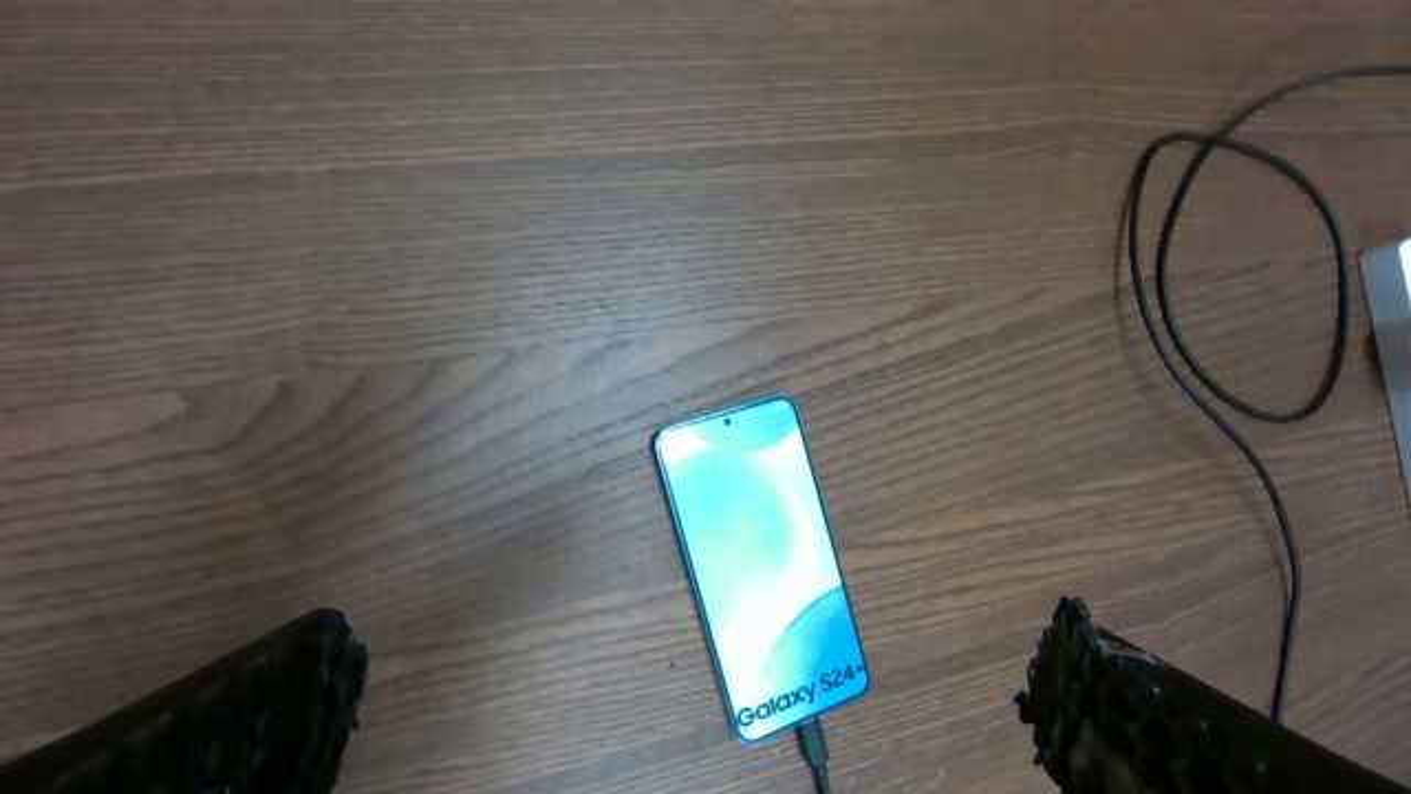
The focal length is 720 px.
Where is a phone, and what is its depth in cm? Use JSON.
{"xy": [733, 455], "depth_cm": 35.1}
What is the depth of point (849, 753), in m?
0.369
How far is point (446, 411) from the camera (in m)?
0.323
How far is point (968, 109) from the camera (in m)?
0.421
